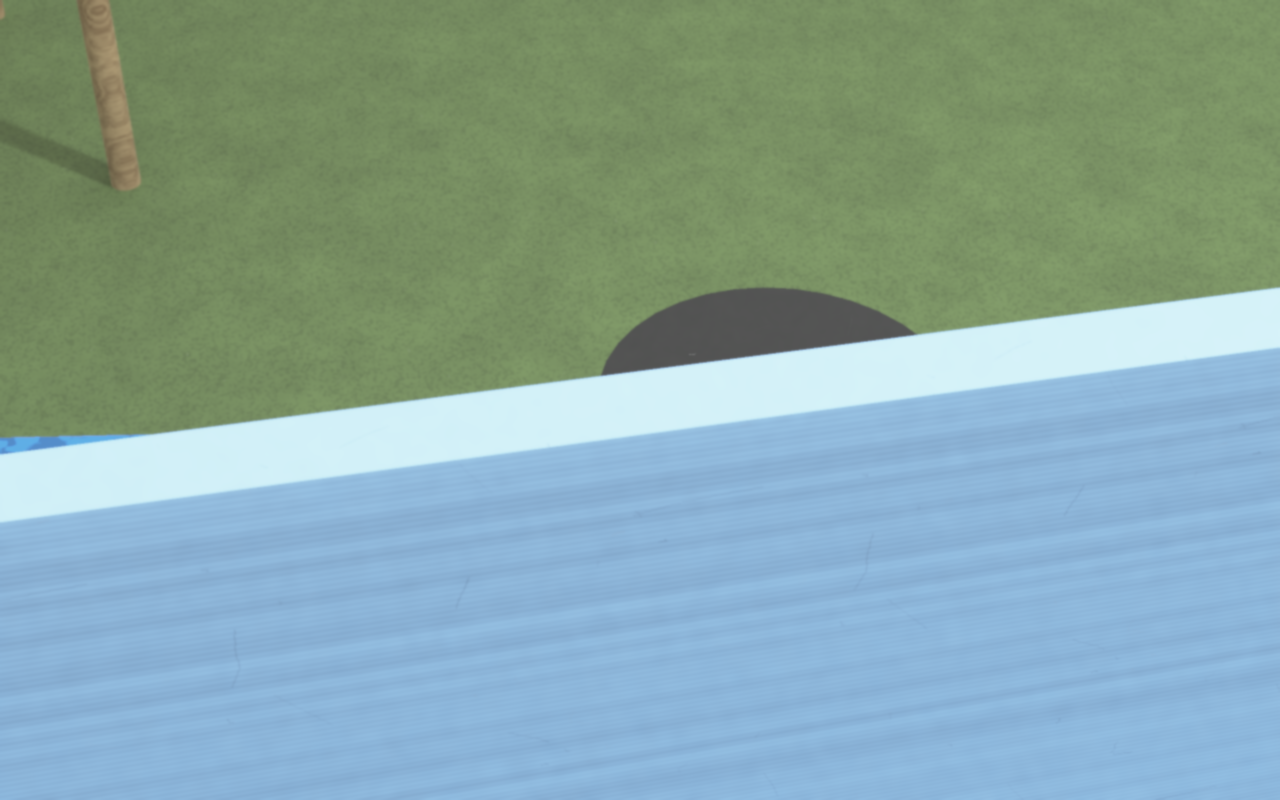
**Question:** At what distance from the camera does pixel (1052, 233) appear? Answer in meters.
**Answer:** Pixel (1052, 233) sits about 1.79m away.

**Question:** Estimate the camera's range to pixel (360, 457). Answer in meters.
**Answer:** I'd say 0.15m.

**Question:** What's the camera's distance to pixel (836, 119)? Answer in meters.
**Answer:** Maybe 1.93m.

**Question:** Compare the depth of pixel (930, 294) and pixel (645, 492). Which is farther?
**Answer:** Pixel (930, 294) is deeper.

